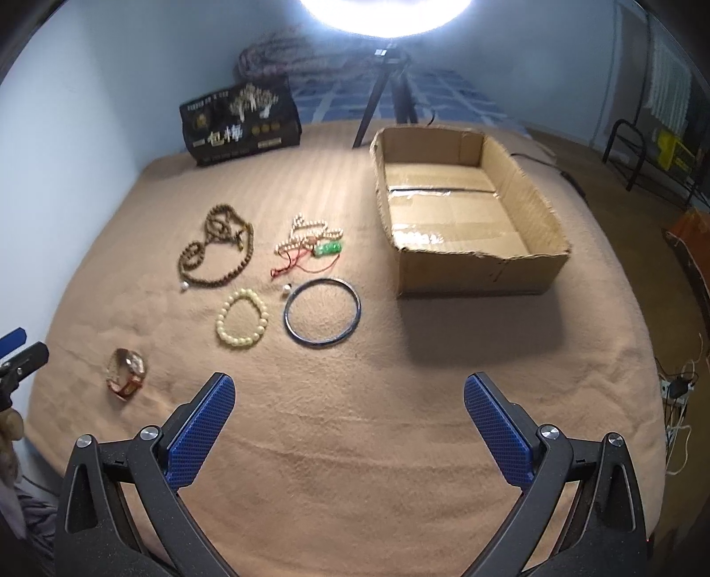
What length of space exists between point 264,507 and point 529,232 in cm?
35.9

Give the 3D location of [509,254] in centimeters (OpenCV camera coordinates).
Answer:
(16.6, -4.2, 24.6)

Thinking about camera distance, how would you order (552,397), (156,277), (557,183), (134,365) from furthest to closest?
(557,183), (156,277), (134,365), (552,397)

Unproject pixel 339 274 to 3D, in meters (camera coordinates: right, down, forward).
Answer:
(-0.010, -0.020, 0.265)

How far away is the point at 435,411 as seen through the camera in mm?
184

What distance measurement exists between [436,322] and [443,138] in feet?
0.918

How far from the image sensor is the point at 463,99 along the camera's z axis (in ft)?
2.128

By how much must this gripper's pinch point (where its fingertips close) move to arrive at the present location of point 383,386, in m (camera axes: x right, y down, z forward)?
(0.025, 0.033, 0.072)

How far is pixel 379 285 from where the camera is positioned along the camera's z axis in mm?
253

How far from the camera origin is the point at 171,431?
0.063m

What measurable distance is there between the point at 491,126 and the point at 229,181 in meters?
0.580

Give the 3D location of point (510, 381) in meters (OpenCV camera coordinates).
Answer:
(0.132, 0.070, 0.187)

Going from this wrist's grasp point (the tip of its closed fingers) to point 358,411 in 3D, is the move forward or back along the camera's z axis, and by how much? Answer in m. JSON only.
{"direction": "forward", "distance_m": 0.062}

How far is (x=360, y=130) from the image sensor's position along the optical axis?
40.6 cm

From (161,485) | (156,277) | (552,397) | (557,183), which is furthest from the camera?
(557,183)

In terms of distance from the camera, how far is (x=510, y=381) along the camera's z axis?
0.187 metres

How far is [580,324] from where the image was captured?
0.663 feet

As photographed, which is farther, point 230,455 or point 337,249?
point 337,249

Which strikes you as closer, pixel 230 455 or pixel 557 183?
pixel 230 455

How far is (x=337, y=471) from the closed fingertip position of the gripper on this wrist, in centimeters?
9.8

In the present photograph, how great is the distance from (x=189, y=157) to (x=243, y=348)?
0.556m

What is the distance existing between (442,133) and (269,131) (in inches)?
12.08

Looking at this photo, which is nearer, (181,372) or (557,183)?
(181,372)

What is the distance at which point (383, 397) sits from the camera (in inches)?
7.71

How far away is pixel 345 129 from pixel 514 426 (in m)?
0.556

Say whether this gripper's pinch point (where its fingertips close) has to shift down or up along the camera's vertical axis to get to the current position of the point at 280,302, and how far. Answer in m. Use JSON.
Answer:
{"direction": "up", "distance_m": 0.030}

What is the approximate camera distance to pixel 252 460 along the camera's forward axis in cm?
17.4
